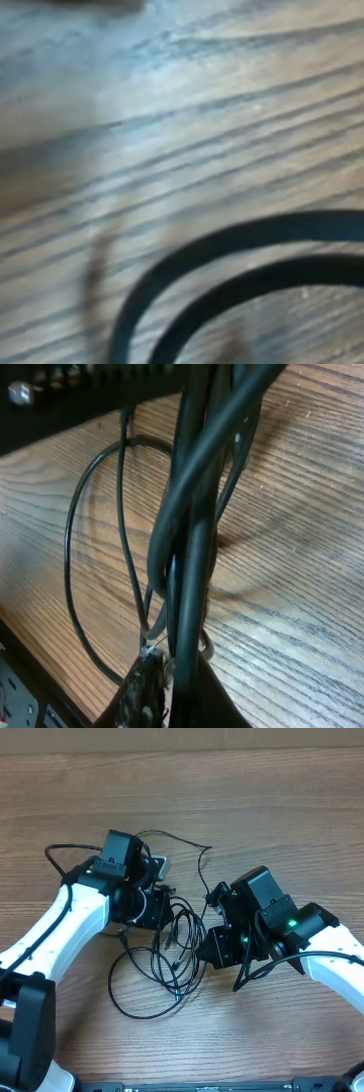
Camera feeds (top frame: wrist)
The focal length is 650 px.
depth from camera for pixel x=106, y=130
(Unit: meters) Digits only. 0.146
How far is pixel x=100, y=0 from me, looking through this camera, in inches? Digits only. 5.6
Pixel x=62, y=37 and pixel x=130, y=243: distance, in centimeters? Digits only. 4.6
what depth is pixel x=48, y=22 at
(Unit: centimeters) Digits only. 14.1
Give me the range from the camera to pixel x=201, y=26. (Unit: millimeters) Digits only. 149
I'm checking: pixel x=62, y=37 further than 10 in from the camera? no
